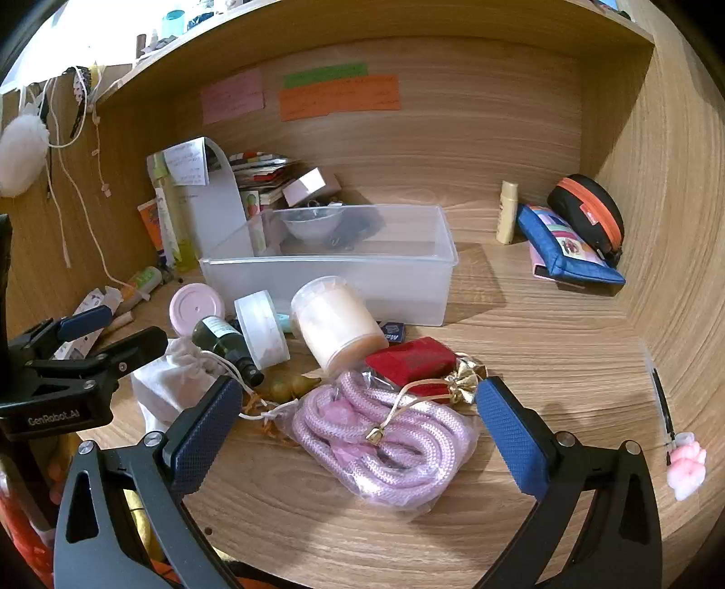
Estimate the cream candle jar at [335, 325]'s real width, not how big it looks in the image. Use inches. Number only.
2.2
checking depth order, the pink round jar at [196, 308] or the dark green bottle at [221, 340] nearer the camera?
dark green bottle
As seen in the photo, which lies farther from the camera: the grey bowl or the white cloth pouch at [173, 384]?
grey bowl
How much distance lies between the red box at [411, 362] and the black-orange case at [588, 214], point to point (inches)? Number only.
11.8
